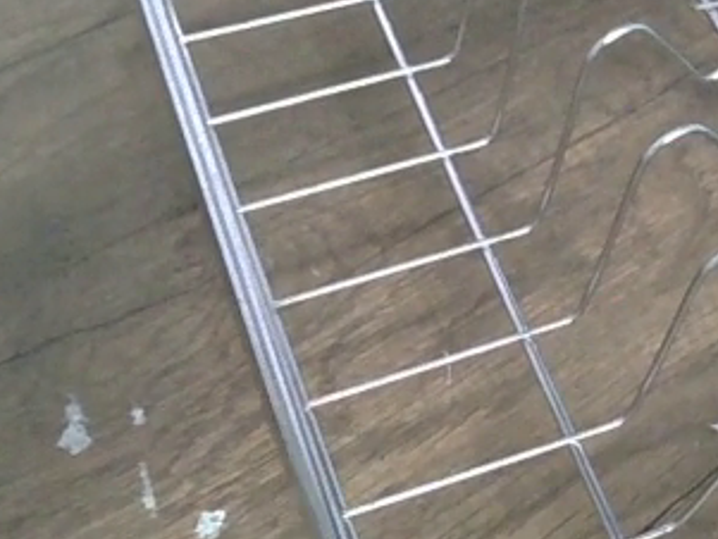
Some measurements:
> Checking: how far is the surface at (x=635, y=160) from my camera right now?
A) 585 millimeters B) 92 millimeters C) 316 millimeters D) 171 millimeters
C) 316 millimeters
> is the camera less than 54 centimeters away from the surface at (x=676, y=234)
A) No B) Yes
B) Yes
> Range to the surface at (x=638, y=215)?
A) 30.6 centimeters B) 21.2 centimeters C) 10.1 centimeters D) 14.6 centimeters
A) 30.6 centimeters
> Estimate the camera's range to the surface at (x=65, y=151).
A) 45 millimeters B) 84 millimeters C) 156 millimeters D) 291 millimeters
D) 291 millimeters
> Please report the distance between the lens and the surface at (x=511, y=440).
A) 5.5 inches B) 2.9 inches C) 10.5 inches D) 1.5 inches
C) 10.5 inches
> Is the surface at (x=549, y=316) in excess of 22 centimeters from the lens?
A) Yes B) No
A) Yes
